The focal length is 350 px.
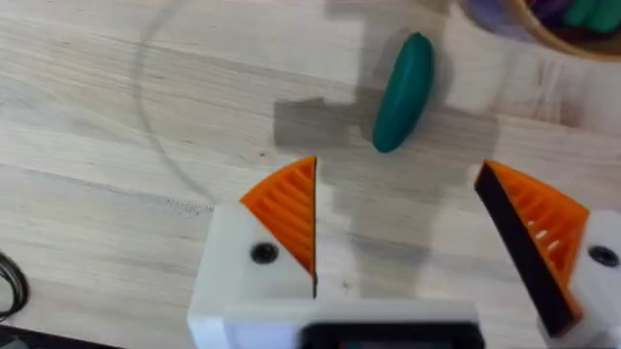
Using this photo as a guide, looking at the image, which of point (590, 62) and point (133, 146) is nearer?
point (590, 62)

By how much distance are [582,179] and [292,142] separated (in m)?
0.250

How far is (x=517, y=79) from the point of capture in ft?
0.931

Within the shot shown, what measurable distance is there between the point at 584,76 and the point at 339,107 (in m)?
0.194

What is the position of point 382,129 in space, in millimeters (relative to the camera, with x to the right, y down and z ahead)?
(60, -39, 284)

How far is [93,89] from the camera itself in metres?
0.317

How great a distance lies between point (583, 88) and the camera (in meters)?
0.281

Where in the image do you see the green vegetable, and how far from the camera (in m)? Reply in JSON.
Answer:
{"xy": [405, 92], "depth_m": 0.268}

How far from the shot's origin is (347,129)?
1.004 ft

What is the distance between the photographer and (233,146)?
32.0cm

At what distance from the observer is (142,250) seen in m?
0.356

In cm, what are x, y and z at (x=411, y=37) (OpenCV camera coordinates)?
(7.9, -10.6, 26.6)

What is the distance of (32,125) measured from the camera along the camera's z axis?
0.331 m

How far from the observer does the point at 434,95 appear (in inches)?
11.53

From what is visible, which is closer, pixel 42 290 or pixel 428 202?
pixel 428 202

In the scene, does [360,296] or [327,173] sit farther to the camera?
[360,296]

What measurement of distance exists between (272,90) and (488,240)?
0.237 m

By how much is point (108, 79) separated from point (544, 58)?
36.6cm
